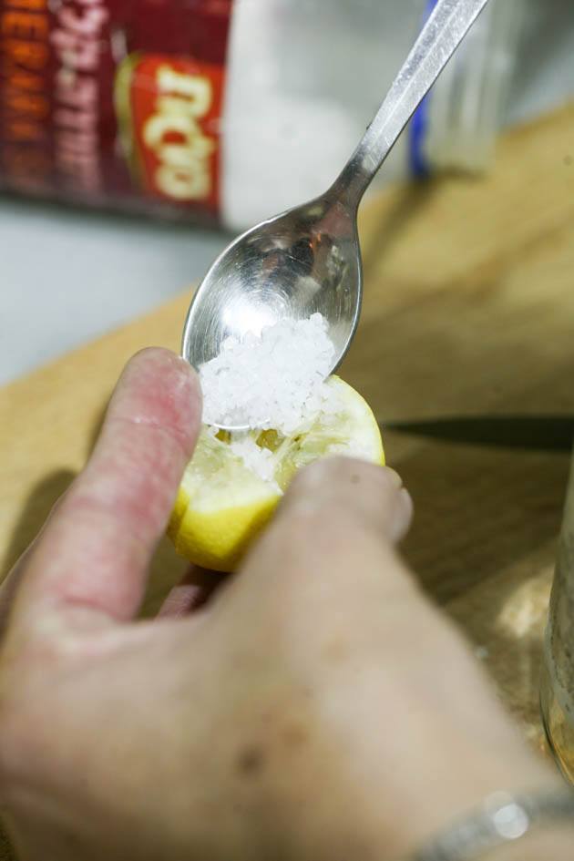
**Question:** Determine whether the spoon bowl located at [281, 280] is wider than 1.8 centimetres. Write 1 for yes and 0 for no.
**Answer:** 1

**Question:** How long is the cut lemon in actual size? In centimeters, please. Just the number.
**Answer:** 4.7

